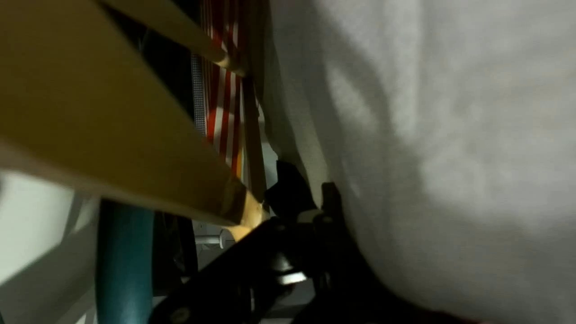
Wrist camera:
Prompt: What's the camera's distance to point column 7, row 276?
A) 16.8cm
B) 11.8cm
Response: A)

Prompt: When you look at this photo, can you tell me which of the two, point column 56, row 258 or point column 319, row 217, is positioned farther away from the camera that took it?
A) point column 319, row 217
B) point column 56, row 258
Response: B)

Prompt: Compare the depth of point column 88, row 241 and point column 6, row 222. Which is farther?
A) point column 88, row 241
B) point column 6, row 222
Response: A)

